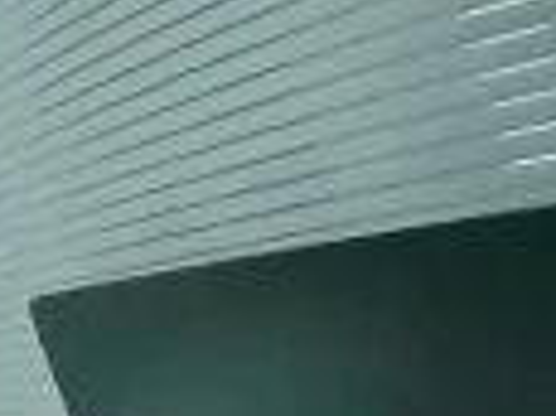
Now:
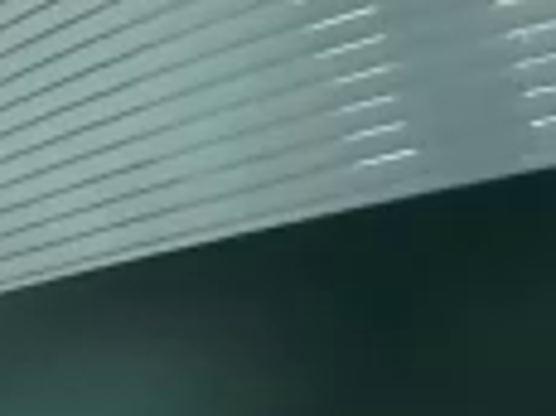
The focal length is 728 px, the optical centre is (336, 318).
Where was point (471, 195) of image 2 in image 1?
out of view
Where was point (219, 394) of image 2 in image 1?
[370, 401]
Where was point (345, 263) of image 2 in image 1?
[520, 269]
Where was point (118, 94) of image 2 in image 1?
[280, 76]
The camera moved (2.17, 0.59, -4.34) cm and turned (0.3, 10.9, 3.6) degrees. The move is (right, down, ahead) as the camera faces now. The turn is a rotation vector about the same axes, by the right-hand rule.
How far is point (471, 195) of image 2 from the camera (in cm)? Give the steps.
Same point in image 1: out of view, so can't triangulate
Depth: about 49.1 cm
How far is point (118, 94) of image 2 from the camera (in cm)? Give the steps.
Same point in image 1: (280, 76)
Lens distortion: too large to triangulate
Depth: about 58.5 cm
